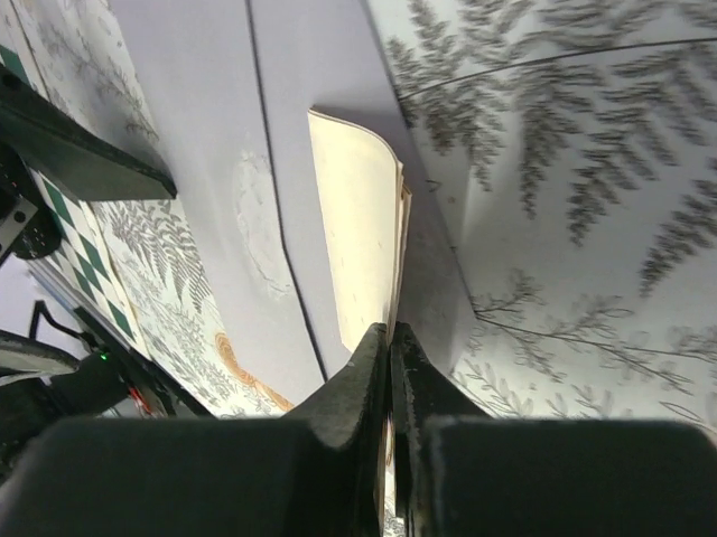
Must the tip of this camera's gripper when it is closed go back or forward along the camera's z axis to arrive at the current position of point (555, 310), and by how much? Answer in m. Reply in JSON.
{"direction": "back", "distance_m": 0.028}

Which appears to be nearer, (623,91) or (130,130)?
(623,91)

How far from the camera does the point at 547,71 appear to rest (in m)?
0.095

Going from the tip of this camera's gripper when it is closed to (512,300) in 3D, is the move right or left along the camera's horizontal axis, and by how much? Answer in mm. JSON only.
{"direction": "right", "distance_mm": 32}

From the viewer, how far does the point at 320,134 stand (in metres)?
0.149

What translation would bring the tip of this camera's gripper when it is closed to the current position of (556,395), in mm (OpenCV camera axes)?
(46, 16, -15)

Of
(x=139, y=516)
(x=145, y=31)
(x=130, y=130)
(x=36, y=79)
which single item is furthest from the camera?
(x=36, y=79)

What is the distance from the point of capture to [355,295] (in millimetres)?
172

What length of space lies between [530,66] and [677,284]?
5.5cm

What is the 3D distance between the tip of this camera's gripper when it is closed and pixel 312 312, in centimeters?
6.8

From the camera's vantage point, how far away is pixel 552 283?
117 millimetres

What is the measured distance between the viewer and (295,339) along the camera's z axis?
23.3 centimetres

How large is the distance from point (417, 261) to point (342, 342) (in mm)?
68

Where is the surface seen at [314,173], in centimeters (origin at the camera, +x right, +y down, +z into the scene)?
(-1.4, -3.2, 16.4)

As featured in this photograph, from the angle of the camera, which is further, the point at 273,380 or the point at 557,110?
the point at 273,380

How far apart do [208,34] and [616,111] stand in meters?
0.136

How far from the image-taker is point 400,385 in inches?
3.67

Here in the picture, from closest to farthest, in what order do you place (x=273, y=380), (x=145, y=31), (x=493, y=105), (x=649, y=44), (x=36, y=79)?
(x=649, y=44)
(x=493, y=105)
(x=145, y=31)
(x=273, y=380)
(x=36, y=79)

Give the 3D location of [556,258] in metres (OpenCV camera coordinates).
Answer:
(0.048, -0.002, 0.113)

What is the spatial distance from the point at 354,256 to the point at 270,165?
0.160ft

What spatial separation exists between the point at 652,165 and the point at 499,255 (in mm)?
44

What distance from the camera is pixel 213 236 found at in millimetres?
242

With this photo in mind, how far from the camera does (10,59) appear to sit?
32.4 cm

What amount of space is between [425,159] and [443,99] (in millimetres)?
17

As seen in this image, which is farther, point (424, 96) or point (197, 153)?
point (197, 153)

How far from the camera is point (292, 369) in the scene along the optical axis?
25.3 cm

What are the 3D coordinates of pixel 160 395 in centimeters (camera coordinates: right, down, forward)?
(-19.3, 12.5, 48.6)
